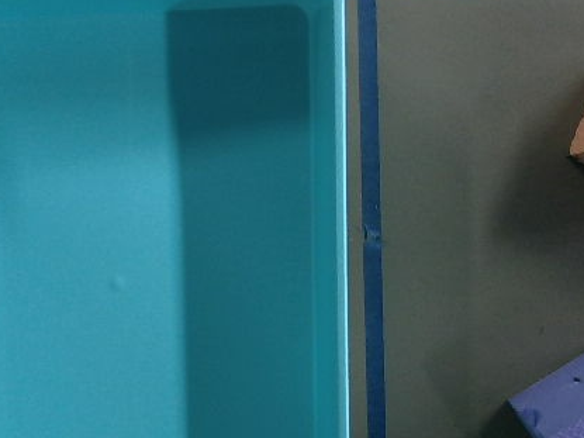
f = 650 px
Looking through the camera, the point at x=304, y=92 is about 363 millimetres away.
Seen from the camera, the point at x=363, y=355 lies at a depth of 369 millimetres.
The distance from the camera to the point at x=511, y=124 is 363 millimetres.
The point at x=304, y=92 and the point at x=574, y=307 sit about 187 millimetres from each other.
